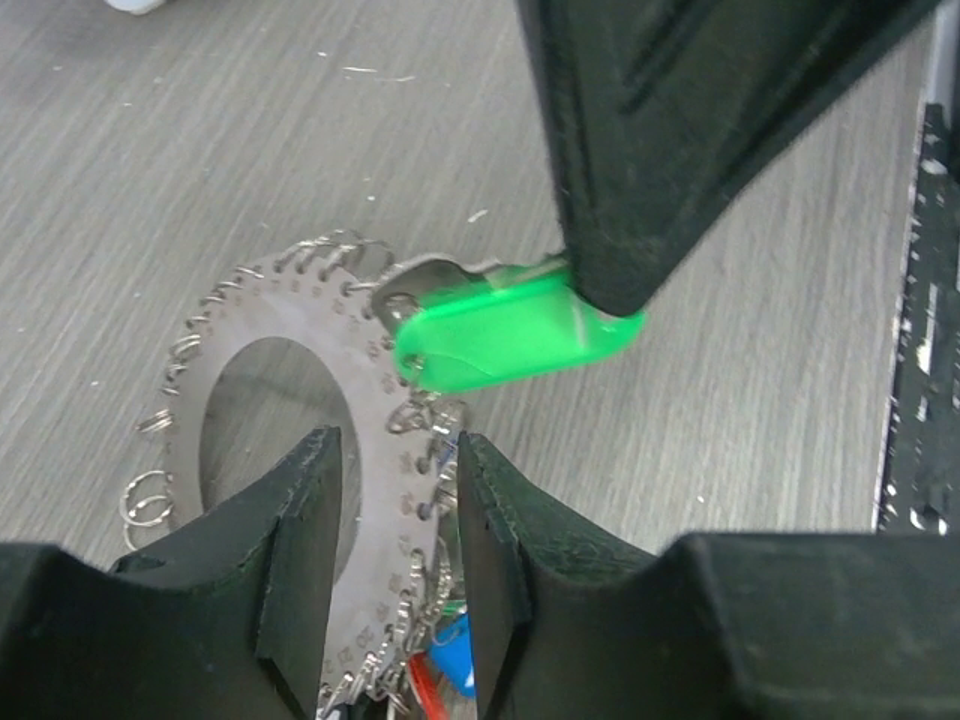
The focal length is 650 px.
<question>Pulled directly away from the camera, would the green key tag at (x=507, y=329) lead the way ahead of the blue tag at (x=449, y=653)?</question>
<answer>no</answer>
<question>Would a depth camera at this viewpoint give the blue tag at (x=449, y=653) a greater depth reading than the green key tag at (x=507, y=329)?</question>
<answer>yes</answer>
